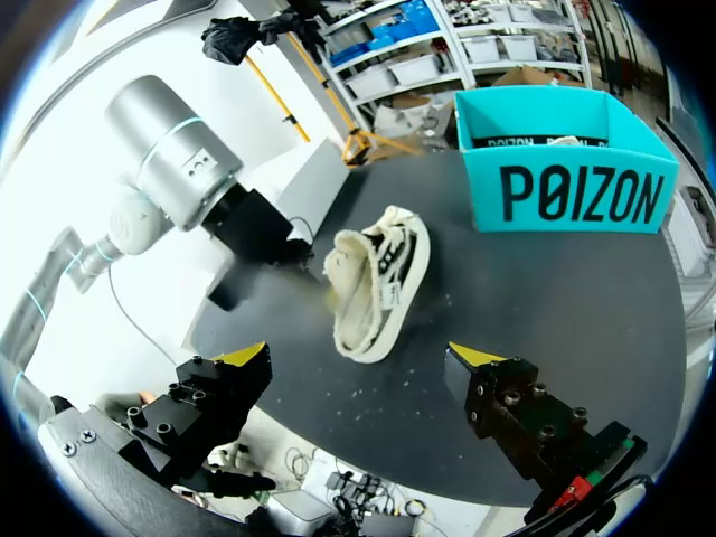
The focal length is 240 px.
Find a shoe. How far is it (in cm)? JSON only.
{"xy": [376, 267], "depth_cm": 29.0}
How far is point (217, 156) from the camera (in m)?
0.17
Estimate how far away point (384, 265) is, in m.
0.31
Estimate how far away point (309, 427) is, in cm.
29.3
